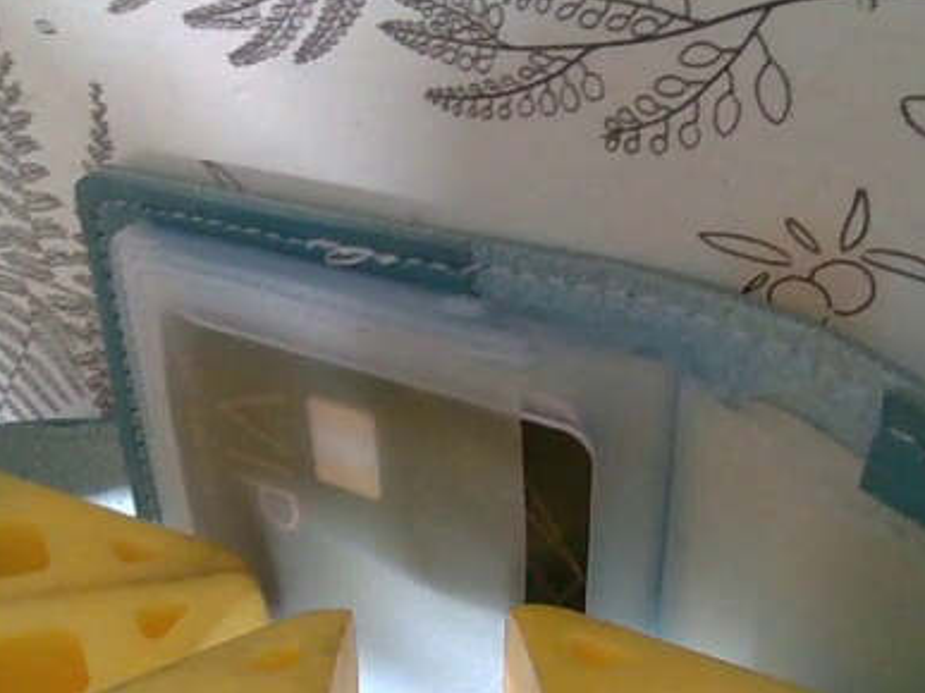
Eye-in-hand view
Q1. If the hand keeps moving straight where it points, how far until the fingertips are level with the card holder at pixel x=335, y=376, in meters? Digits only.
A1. 0.014

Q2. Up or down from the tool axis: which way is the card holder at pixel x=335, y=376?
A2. up

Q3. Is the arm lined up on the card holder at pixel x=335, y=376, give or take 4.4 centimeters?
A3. yes

